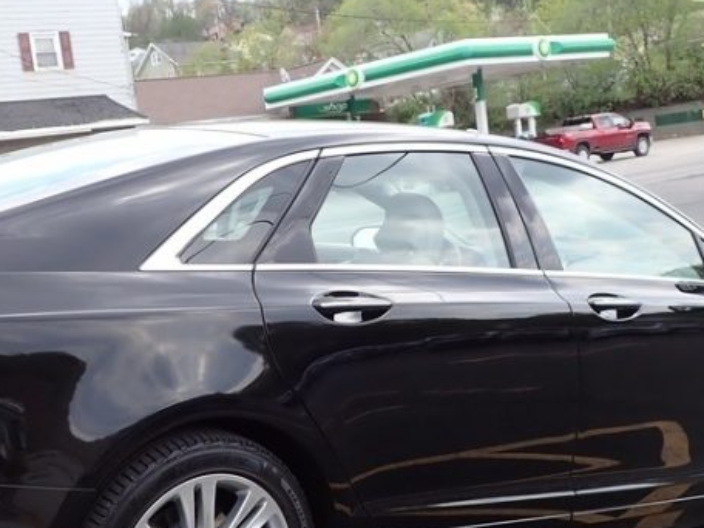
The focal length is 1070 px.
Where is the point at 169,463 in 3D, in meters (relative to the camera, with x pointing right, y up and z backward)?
(-0.47, -0.51, -2.67)

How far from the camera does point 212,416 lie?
2.75 metres

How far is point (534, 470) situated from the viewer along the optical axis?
3486mm

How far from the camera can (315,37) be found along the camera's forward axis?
72172 millimetres

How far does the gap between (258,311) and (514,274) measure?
1.01m

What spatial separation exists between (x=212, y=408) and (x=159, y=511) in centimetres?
30

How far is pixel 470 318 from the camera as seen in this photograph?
3323mm

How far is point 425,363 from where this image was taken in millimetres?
3193

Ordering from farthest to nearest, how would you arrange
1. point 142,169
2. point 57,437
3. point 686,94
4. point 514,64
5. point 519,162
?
point 686,94
point 514,64
point 519,162
point 142,169
point 57,437

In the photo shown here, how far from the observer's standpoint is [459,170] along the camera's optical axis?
12.0 ft

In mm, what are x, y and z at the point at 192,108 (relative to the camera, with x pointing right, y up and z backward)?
(-6357, 6168, -42088)

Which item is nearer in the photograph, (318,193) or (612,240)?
(318,193)

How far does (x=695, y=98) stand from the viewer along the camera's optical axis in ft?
202

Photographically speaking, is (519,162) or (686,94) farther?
(686,94)

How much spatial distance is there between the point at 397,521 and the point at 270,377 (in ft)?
2.15

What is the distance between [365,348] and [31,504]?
1048mm

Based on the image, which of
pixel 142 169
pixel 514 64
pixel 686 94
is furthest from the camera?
pixel 686 94

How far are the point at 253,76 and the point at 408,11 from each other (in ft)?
59.8

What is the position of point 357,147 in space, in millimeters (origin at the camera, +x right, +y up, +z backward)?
(14, 374, -3451)

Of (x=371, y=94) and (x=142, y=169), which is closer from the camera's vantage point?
(x=142, y=169)

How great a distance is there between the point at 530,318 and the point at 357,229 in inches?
24.8

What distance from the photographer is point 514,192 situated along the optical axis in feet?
12.2

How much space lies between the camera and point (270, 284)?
299cm
